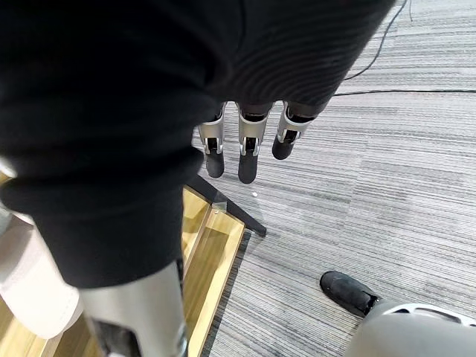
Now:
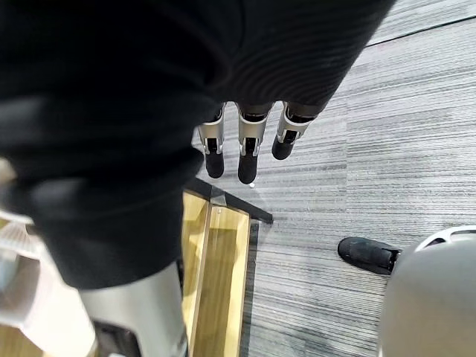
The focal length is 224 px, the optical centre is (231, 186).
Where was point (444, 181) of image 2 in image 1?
[438, 243]
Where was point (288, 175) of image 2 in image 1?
[292, 194]
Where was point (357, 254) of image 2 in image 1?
[337, 290]
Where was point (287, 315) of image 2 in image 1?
[255, 330]
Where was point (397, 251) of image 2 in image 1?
[376, 298]
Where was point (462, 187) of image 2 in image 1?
[454, 253]
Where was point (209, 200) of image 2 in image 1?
[210, 204]
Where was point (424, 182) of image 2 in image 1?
[419, 238]
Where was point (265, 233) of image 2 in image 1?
[255, 244]
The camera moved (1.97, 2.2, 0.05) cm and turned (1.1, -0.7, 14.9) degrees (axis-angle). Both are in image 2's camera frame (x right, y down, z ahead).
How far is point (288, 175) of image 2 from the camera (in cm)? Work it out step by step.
In image 1: (292, 194)
Lens distortion: small
Corrected for the turn = (292, 194) rotated by (-1.1, 0.7, -14.9) degrees = (295, 182)
Shift in x = 295 - 288 = 7 px, too small to triangulate
Depth ≈ 63.5 cm
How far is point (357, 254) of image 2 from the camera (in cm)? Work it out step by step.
In image 1: (337, 290)
Lens distortion: small
Corrected for the turn = (337, 290) rotated by (-1.1, 0.7, -14.9) degrees = (365, 264)
Shift in y = 264 - 254 = 10 px
Pixels from centre = 264 - 186 = 78 px
Depth = (focal length · move down - pixels from centre · move ahead) / shift = (224 · 2.2 - 78 · 0.05) / 10 = (492.8 - 3.9) / 10 = 488.9 / 10 = 48.9 cm
